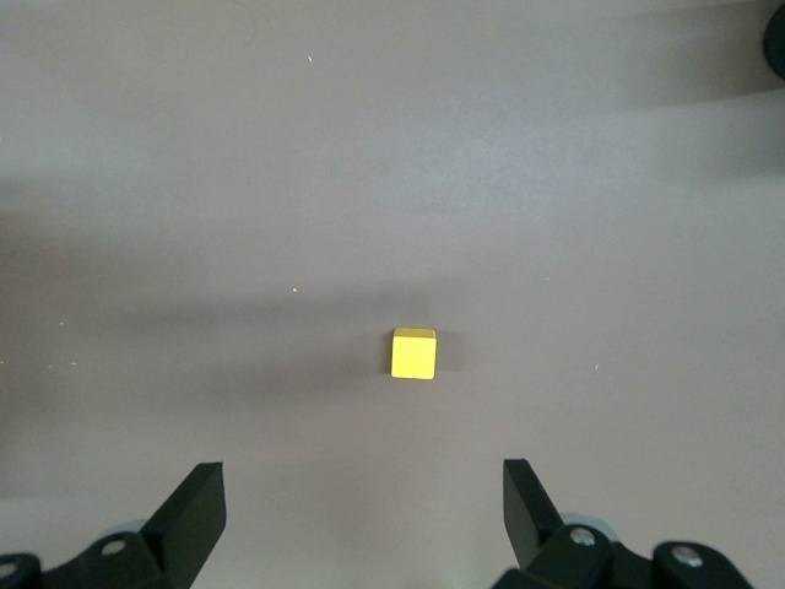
What's the distance to the yellow block at pixel <412, 344> from the camera position?
Answer:
Maybe 544mm.
By how much, and which way, is the yellow block at pixel <412, 344> off to the side of the gripper?
Answer:
That's 34mm to the right.
